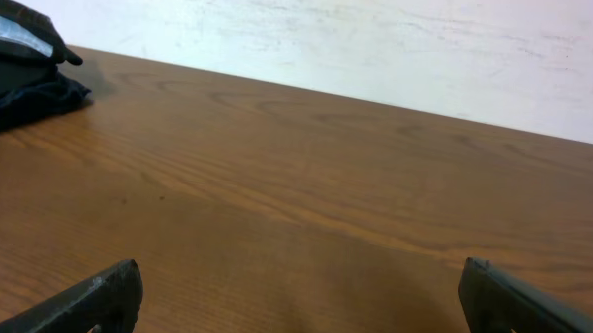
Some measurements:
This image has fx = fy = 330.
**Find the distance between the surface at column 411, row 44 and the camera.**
53.9 centimeters

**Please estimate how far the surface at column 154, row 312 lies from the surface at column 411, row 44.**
52.5 centimeters

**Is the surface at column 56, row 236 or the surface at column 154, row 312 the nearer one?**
the surface at column 154, row 312

